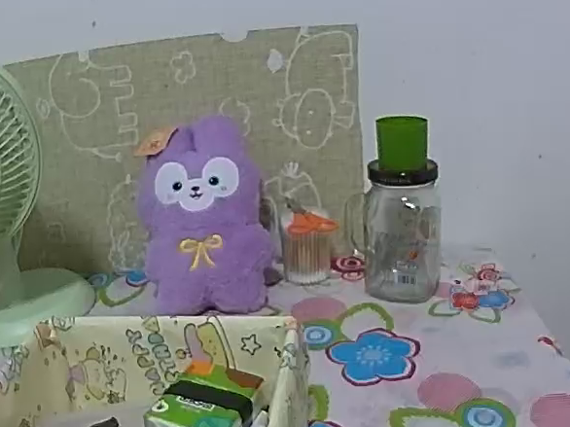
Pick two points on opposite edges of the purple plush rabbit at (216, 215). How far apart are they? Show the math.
Physical size ≈ 12.4 cm
Opposite edges: (144, 224), (259, 211)
Size in pixels = √((259 - 144)² + (224 - 211)²) = 116 px
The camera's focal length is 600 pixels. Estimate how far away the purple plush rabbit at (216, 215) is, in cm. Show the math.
Distance from the camera = focal length · physical size / size in pixels = 600 · 12.4 / 116 = 64.1 cm
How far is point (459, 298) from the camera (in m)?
0.611
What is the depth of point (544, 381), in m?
0.464
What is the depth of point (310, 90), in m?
0.663
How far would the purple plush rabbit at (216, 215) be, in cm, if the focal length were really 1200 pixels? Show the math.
Distance from the camera = focal length · physical size / size in pixels = 1200 · 12.4 / 116 = 128.3 cm
